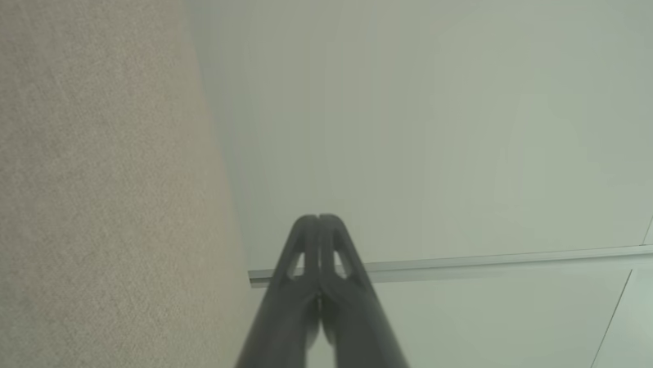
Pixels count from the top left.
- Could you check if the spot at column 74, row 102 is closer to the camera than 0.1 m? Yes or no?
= No.
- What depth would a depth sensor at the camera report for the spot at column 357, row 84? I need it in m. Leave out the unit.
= 0.781
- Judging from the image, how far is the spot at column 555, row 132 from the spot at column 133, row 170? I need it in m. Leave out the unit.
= 0.783
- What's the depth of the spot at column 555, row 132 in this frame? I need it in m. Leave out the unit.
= 0.788
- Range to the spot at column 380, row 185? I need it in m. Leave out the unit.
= 0.882
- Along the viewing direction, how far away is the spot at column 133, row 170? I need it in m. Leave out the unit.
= 0.272
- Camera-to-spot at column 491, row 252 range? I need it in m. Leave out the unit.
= 0.942
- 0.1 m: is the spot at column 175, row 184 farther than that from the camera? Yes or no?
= Yes.
